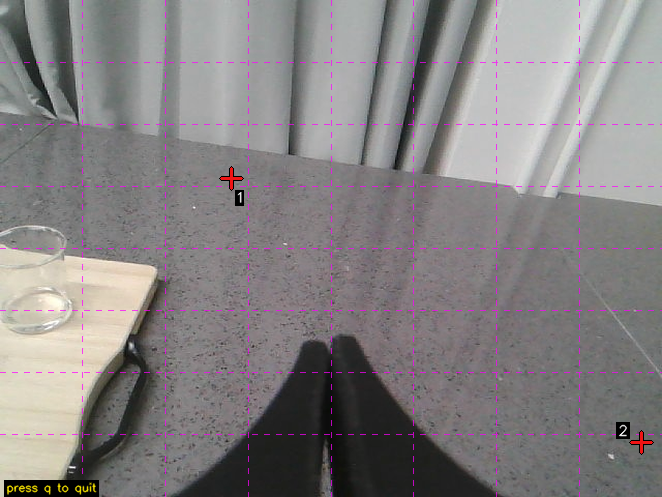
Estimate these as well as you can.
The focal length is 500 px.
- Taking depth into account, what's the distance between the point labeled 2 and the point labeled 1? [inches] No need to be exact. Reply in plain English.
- The point labeled 2 and the point labeled 1 sit about 20 in from each other.
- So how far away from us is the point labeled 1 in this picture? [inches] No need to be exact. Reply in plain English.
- The camera depth at the point labeled 1 is 25 in.
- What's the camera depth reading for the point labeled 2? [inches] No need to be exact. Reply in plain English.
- The distance from the camera to the point labeled 2 is 15 in.
